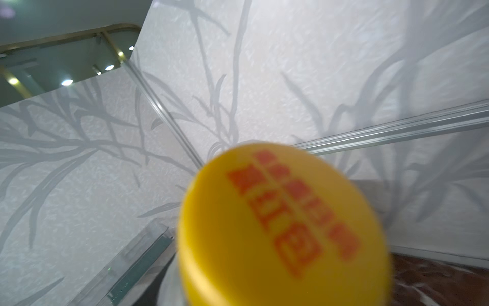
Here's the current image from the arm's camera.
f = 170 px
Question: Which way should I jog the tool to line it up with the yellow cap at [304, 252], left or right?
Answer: Right.

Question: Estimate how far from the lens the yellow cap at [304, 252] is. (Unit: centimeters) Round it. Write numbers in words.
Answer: Five centimetres.

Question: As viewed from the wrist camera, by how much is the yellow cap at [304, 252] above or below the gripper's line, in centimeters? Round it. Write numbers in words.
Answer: Up four centimetres.

